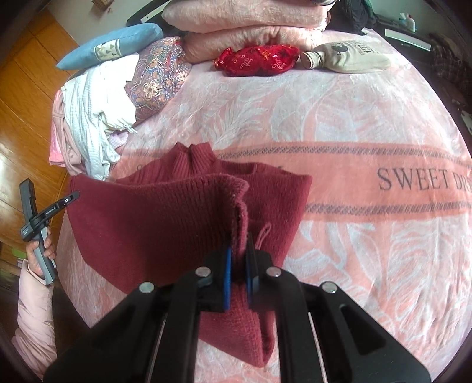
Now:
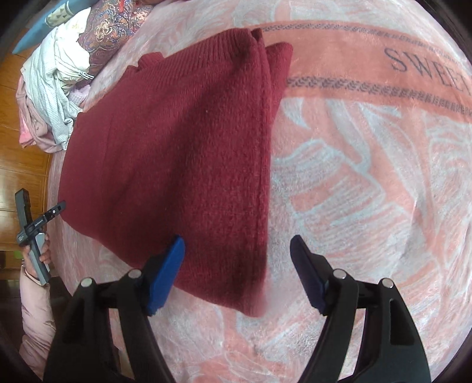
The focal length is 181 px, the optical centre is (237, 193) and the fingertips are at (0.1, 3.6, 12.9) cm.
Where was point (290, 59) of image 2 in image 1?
[309, 189]
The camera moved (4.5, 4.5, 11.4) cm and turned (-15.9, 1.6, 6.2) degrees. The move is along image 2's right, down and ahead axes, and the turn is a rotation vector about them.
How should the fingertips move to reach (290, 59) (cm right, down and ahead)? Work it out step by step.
Match in image 1: (309, 189)
Lens distortion: too large to triangulate
Estimated depth ≈ 13.5 cm
Right of the camera ≈ 5.1 cm
Down from the camera ≈ -13.1 cm
Offset = (right, down, depth) − fingertips = (5.1, -13.1, 13.5) − (0.1, 3.6, 12.9) = (5.0, -16.7, 0.6) cm
If I closed now, would that point be between the fingertips? no
